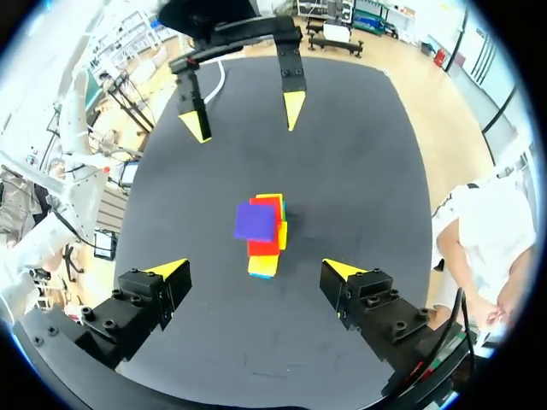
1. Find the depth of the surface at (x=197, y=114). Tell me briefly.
It's about 161 mm away.
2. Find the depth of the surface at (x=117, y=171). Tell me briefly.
It's about 929 mm away.
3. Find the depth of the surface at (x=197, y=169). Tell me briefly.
It's about 344 mm away.
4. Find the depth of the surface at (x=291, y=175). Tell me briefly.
It's about 313 mm away.
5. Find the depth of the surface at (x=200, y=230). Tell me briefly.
It's about 304 mm away.
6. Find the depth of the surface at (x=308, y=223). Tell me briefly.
It's about 284 mm away.
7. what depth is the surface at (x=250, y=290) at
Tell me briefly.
The surface at (x=250, y=290) sits about 262 mm away.
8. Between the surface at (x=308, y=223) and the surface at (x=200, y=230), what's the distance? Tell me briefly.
It comes to 185 mm.
